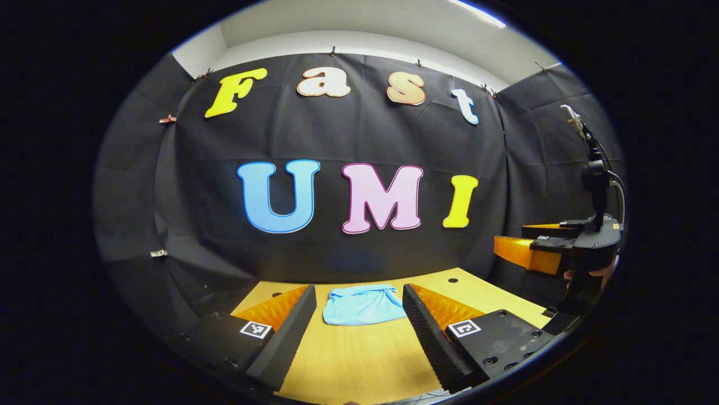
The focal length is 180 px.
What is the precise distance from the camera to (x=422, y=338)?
0.078 meters

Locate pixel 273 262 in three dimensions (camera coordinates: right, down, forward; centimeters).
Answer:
(-39.5, 27.8, 69.9)

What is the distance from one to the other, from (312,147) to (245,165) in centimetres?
28.4

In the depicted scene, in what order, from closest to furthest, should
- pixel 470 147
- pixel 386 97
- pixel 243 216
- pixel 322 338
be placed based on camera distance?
pixel 322 338 → pixel 243 216 → pixel 386 97 → pixel 470 147

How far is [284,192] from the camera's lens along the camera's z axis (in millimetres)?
636

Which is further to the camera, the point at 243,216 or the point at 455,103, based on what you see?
the point at 455,103

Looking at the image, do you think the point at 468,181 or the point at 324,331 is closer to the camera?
the point at 324,331

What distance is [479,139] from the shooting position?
79.0 cm

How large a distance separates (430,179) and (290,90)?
30.68 inches

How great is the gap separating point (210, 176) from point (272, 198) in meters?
0.329

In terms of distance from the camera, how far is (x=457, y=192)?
2.616 ft

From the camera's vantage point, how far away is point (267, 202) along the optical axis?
0.624 metres

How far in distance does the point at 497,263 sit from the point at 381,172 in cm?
99.6

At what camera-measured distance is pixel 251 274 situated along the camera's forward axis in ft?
2.272

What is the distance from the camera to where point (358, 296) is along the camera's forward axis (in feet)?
2.280

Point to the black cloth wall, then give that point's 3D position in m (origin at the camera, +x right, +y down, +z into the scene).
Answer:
[348,140], at (-0.058, -0.299, 0.676)

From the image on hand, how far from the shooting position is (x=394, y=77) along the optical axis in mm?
673

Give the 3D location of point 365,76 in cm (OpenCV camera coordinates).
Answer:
(1.3, -71.8, 65.8)
